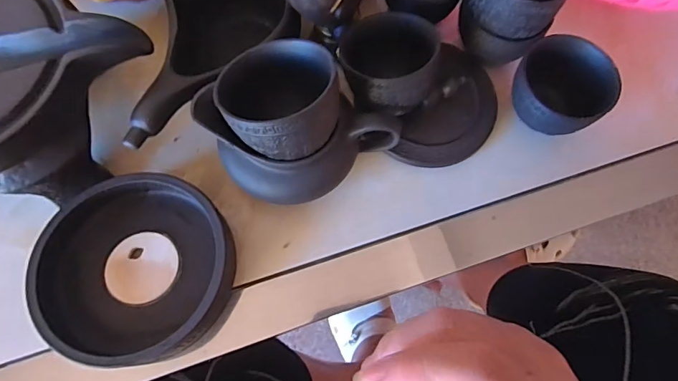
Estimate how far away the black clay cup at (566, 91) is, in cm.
27.8
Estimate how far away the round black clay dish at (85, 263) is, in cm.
23.6
